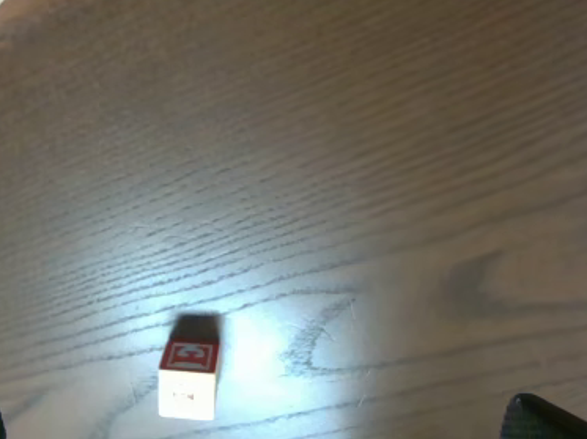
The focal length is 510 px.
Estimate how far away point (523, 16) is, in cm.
22.1
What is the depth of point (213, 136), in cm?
24.7
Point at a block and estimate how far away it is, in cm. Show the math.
Position in the image: (189, 365)
Opposite edges: (187, 417), (190, 342)
Size in pixels = sqrt((190 - 187)**2 + (417 - 342)**2) = 75 px
Physical size ~ 4.0 cm
Distance = focal length * physical size / size in pixels = 510 * 4.0 / 75 = 27.2 cm
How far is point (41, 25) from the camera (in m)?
0.232
